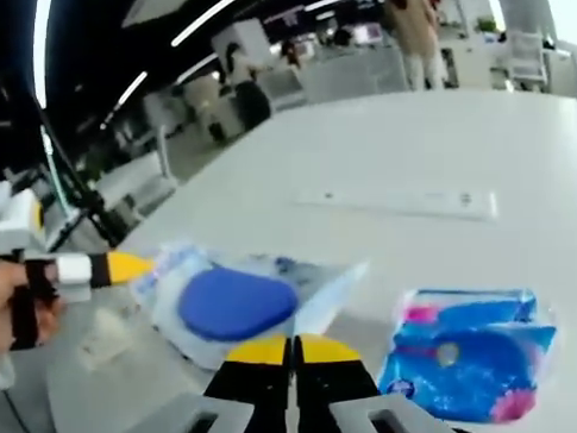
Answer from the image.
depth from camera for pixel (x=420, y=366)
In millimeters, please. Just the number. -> 140
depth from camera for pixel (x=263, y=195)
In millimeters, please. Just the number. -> 452
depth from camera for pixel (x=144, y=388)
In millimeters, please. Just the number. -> 204
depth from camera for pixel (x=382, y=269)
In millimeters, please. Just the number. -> 236
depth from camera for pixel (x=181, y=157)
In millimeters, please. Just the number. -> 4325
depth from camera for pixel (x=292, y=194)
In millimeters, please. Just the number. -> 416
